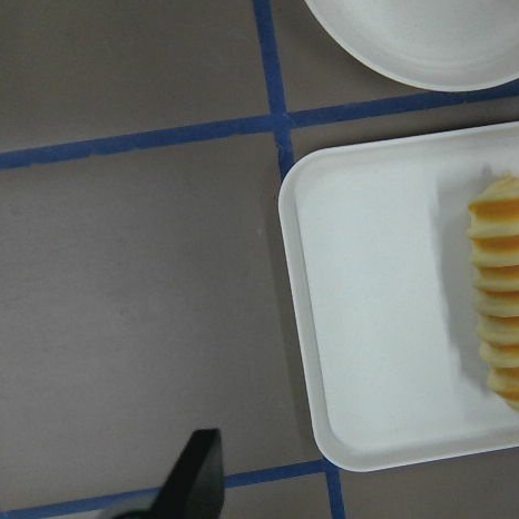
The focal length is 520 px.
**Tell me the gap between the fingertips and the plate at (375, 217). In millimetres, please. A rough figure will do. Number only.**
193

